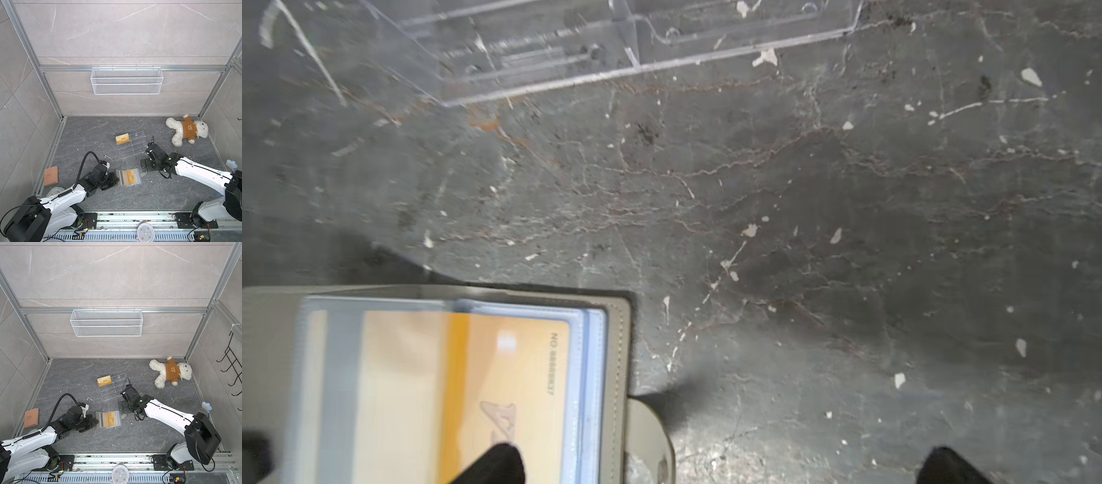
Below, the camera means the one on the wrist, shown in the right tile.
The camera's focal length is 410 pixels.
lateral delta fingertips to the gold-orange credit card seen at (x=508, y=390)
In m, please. 0.099 m to the left
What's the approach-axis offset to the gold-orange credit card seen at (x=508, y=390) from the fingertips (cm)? ~7.1 cm
